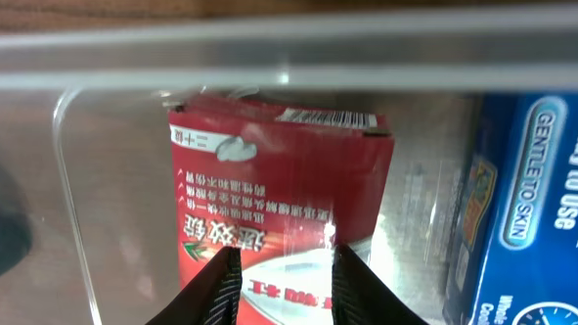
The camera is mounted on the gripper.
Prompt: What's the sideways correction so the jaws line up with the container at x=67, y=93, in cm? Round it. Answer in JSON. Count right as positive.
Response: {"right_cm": -10}

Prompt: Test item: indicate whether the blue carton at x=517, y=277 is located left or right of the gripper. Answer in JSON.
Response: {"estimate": "right"}

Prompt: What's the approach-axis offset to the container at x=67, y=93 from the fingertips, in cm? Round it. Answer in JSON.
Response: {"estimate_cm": 8}

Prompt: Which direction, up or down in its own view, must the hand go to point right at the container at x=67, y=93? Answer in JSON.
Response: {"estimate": "up"}

